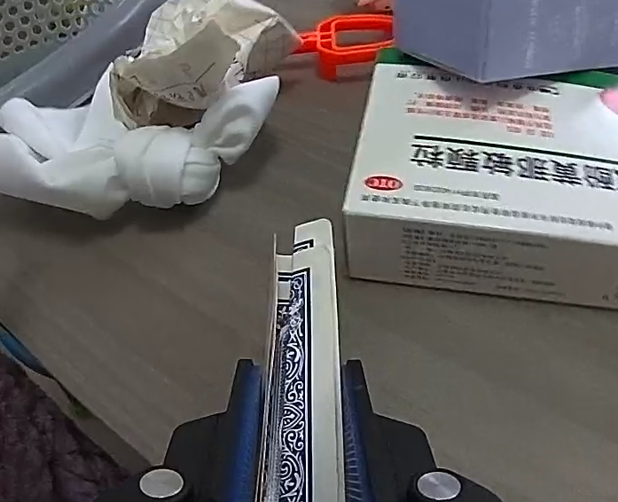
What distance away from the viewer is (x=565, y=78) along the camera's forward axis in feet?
0.532

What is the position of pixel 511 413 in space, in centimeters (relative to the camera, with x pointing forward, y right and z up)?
(13.0, 5.3, -4.2)

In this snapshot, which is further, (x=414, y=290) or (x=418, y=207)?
(x=414, y=290)

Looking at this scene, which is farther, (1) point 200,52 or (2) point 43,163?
(2) point 43,163

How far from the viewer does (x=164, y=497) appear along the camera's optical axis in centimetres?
7.2

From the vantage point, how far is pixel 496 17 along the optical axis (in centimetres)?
13.5

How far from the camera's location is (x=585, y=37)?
0.511ft

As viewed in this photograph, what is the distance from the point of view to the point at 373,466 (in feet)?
0.273

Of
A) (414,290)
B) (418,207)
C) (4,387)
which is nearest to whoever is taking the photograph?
(418,207)

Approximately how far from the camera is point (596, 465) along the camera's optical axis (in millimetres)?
118

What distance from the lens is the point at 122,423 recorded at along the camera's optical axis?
14.0cm

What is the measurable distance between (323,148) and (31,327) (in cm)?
12.0

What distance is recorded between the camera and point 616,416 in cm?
12.5

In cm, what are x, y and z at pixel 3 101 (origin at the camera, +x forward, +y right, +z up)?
(20.3, -13.1, 6.5)

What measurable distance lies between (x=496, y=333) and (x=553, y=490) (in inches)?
1.84

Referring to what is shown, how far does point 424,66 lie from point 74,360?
14.6 cm

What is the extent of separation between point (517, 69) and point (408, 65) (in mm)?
39

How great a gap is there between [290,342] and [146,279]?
0.223 ft

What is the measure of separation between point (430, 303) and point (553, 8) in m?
0.098

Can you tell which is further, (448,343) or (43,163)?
(43,163)

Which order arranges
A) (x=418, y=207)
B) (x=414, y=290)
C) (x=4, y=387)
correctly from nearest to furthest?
(x=418, y=207)
(x=414, y=290)
(x=4, y=387)

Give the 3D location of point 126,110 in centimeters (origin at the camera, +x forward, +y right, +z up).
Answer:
(18.3, -6.5, 5.0)

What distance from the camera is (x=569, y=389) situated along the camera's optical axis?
13.2 centimetres
